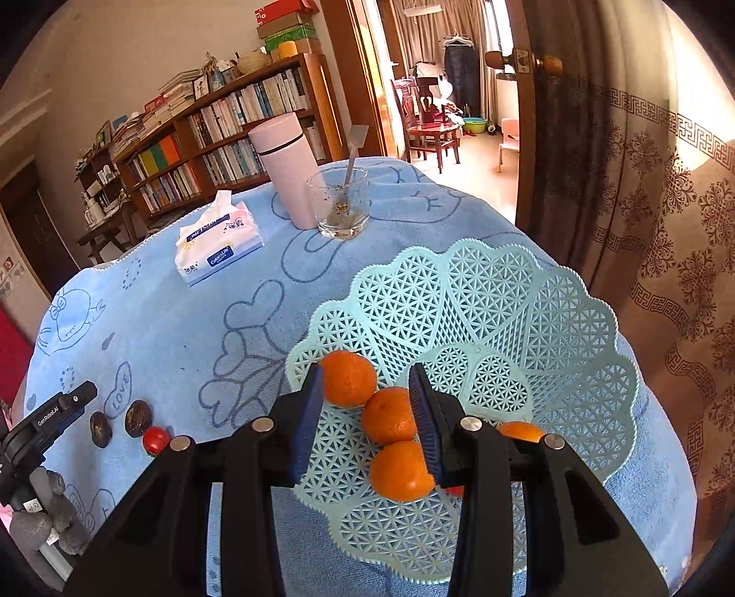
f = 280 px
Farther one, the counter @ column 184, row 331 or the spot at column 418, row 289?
The counter @ column 184, row 331 is deeper.
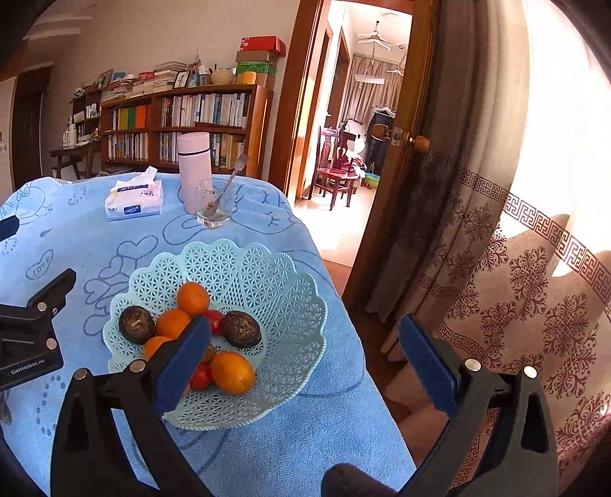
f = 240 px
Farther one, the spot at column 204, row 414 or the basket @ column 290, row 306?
The basket @ column 290, row 306 is deeper.
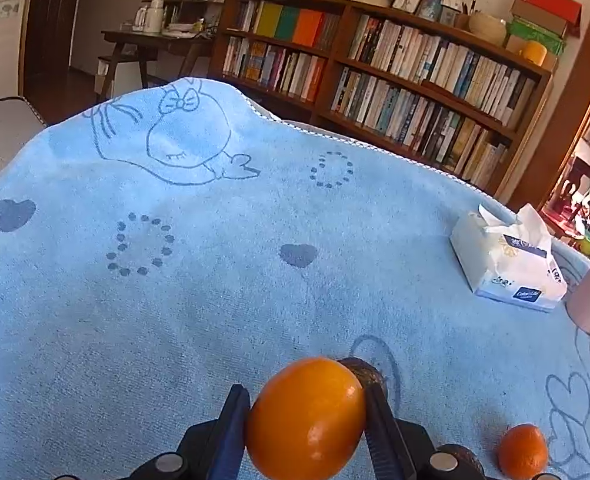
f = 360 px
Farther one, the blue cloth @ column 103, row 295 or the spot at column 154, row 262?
The spot at column 154, row 262 is deeper.
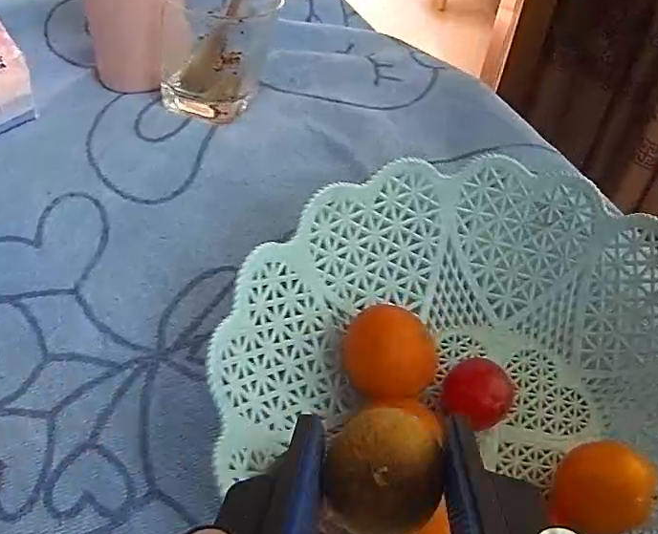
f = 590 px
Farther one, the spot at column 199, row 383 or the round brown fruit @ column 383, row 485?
The spot at column 199, row 383 is deeper.
